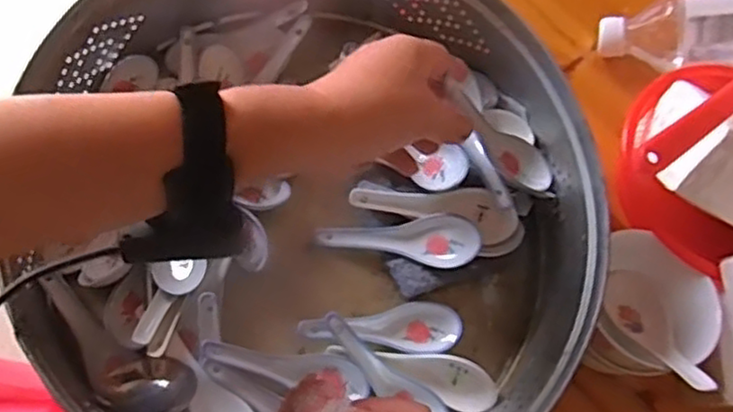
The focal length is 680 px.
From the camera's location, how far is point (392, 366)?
19.97 inches

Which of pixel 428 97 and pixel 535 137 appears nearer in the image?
pixel 428 97

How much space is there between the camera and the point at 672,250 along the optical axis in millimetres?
517

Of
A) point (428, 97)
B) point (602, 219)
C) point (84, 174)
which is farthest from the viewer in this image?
point (602, 219)

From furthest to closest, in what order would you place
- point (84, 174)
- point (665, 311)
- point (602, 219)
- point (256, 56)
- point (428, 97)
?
point (256, 56), point (665, 311), point (602, 219), point (428, 97), point (84, 174)

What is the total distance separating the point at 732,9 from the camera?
55.8 cm

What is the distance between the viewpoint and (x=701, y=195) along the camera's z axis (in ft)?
1.594

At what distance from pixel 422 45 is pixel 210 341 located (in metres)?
0.244

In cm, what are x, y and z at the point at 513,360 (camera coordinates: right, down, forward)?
(11.1, 11.9, 53.0)

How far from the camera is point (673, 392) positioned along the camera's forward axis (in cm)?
54.1

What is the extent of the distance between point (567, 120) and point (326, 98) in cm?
20.3

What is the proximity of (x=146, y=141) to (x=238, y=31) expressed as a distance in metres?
0.292

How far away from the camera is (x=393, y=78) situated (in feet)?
1.252

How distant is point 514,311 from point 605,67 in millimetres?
235

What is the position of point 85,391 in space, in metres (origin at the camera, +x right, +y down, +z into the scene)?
(-0.191, 0.126, 0.438)

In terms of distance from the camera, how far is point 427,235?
0.523 metres

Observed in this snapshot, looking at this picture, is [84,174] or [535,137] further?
[535,137]

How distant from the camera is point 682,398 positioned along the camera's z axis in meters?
0.540

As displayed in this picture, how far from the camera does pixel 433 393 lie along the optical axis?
1.668 ft

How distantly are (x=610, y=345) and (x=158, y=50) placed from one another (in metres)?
0.417

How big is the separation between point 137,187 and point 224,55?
269 mm

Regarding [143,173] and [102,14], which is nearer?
[143,173]

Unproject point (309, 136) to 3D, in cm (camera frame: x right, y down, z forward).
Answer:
(-3.1, -3.7, 36.2)
